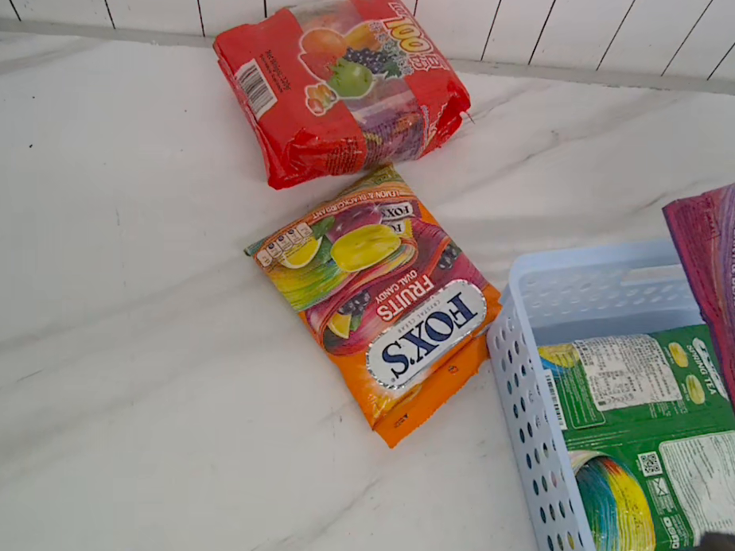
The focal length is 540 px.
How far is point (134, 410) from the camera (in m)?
0.325
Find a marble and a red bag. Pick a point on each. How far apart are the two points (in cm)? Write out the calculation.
Marble: pixel (99, 401), depth ≈ 32.5 cm
Red bag: pixel (348, 91), depth ≈ 39.4 cm
Offset in the image plane ≈ 24.6 cm
Depth offset = 39.4 − 32.5 = 6.9 cm
Straight-line distance = √(offset in the image plane² + depth offset²) = √(24.6² + 6.9²) = 25.5 cm
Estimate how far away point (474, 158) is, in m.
0.465
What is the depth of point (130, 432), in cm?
32.0
